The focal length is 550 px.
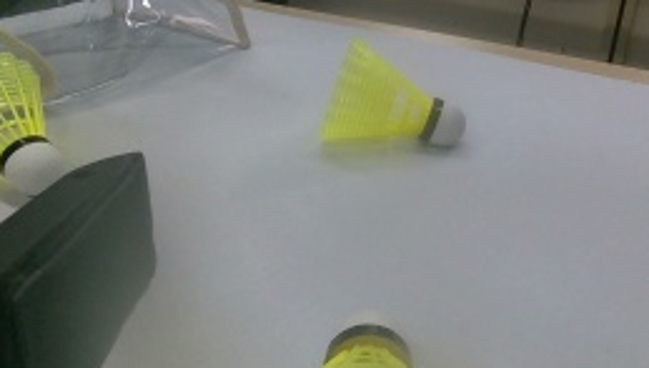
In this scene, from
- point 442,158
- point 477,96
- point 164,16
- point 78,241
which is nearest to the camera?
point 78,241

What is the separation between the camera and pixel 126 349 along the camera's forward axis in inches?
7.76

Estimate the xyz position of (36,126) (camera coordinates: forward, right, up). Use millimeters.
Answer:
(286, -148, 30)

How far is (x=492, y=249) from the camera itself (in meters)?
0.238

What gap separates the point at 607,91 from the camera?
0.384 m

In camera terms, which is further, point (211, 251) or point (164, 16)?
point (164, 16)

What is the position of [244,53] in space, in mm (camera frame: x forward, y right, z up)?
(469, -69, 113)

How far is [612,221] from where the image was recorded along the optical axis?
25.3 cm

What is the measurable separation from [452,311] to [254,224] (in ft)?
0.329

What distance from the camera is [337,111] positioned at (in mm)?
321

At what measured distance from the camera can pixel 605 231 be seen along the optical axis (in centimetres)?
24.6

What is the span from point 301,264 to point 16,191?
0.520 feet

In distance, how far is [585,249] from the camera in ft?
0.774

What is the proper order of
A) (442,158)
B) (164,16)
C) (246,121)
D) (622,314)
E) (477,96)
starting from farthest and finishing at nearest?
(164,16), (477,96), (246,121), (442,158), (622,314)

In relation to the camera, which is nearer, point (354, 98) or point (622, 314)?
point (622, 314)

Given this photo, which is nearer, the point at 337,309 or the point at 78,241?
the point at 78,241

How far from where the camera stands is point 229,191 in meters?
0.284

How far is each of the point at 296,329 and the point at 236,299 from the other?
0.029 metres

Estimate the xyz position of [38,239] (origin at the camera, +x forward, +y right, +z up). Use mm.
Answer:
(63, -32, -6)

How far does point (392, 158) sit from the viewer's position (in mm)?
309

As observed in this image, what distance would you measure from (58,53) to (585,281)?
1.143 ft

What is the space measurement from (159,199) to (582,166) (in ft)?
0.747

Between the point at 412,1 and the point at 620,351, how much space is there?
4.983 feet
